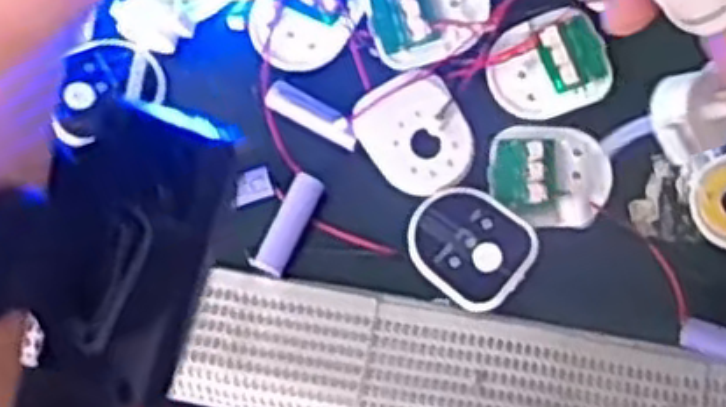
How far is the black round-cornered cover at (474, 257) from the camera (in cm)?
51.5
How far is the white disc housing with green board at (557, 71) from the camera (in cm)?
53.1
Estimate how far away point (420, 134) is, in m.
0.515
